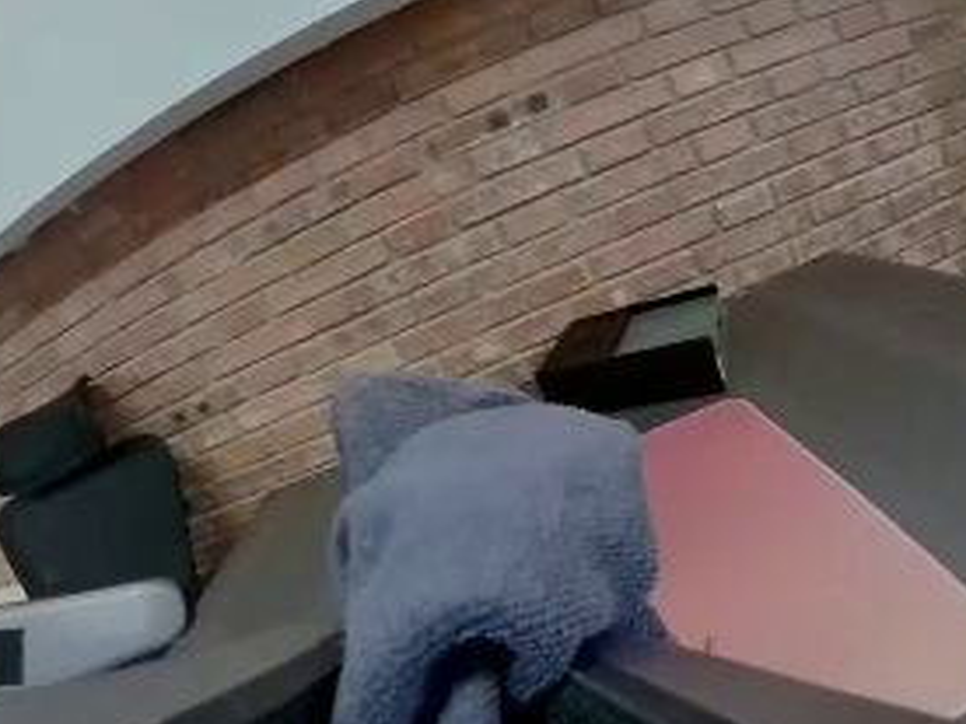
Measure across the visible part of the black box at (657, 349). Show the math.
Physical size ≈ 25.3 cm
Opposite edges: (541, 369), (724, 338)
Apparent size = √((724 − 541)² + (369 − 338)²) = 186 px
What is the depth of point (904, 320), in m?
0.562
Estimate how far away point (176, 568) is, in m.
0.872
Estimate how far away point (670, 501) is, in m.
0.496
